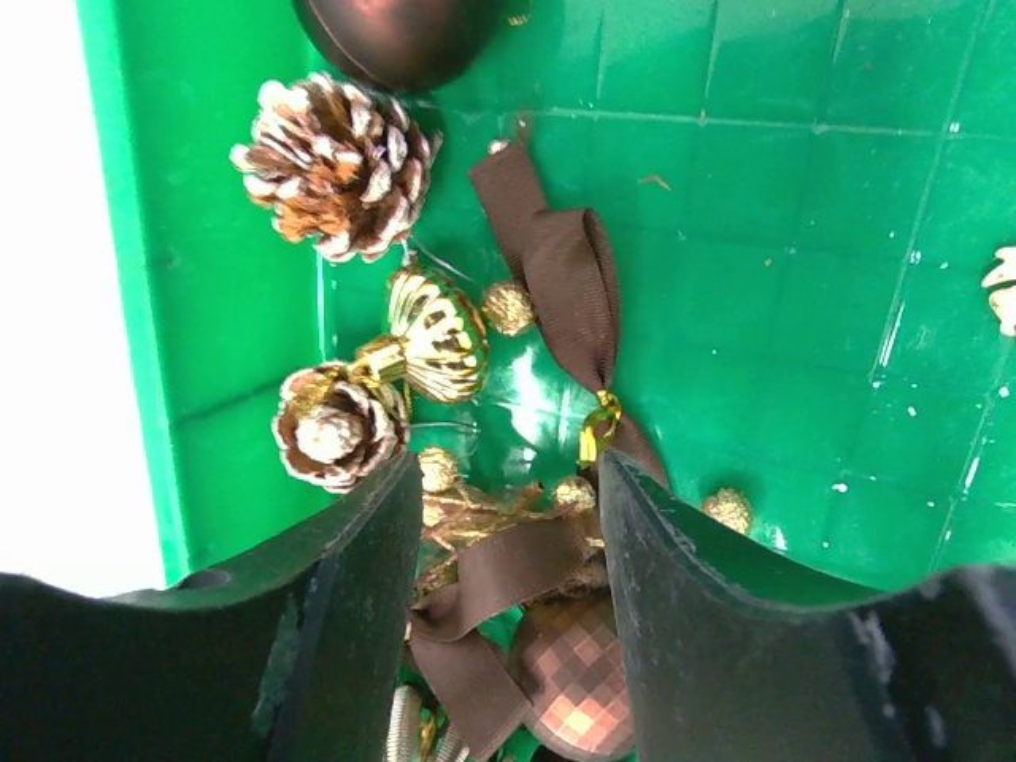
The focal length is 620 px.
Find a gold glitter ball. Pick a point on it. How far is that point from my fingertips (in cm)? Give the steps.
Where the fingertips would meet: pixel (506, 468), depth ≈ 14.9 cm
Gold glitter ball: pixel (727, 507), depth ≈ 16.6 cm
Forward = object depth - fingertip depth = 16.6 - 14.9 = 1.7 cm
Right of the fingertips ≈ 5.9 cm
Down from the fingertips ≈ 1.3 cm
Total distance = √(forward² + right² + down²) = √(1.7² + 5.9² + 1.3²) = 6.3 cm
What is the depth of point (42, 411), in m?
0.27
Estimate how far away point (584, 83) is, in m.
0.15
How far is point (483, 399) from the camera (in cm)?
18.9
